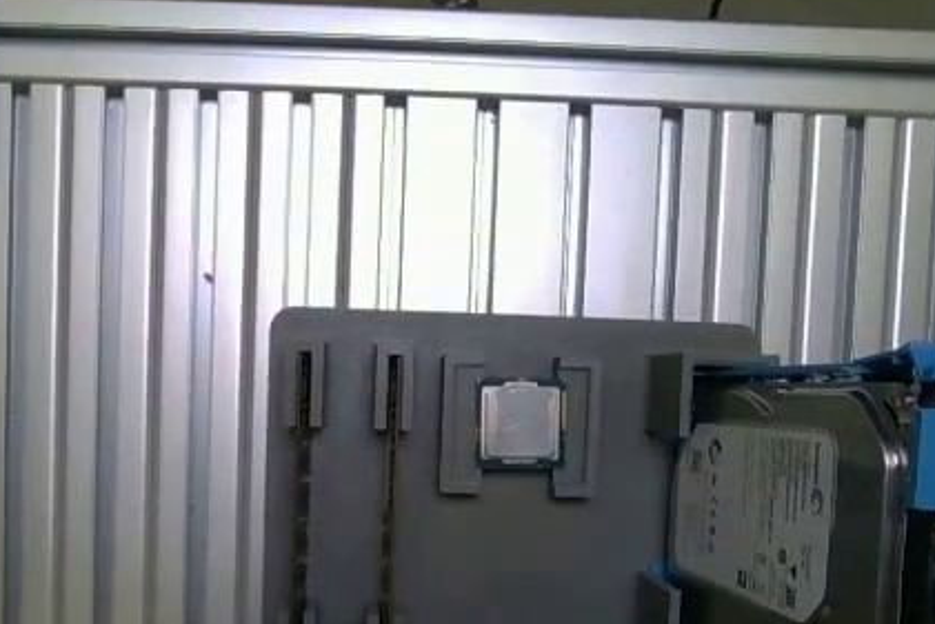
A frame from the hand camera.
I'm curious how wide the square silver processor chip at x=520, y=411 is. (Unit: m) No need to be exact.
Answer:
0.03 m
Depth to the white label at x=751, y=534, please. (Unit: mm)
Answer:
298 mm
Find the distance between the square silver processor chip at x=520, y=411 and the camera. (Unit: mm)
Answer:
359 mm
